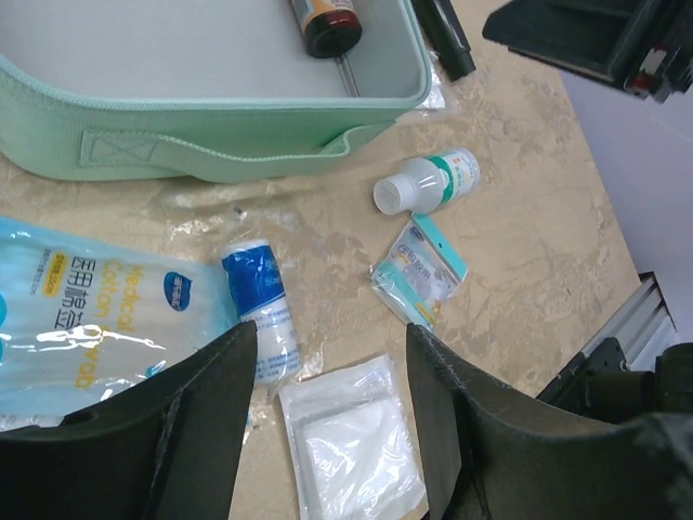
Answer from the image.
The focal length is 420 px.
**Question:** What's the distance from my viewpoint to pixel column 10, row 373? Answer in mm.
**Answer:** 177 millimetres

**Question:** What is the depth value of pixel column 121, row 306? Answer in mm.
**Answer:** 211 millimetres

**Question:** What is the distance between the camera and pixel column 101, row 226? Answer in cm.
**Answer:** 23 centimetres

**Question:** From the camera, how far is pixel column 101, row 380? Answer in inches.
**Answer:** 8 inches

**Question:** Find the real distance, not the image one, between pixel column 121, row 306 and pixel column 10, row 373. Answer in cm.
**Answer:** 5 centimetres

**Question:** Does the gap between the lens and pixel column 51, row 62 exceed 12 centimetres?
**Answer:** yes

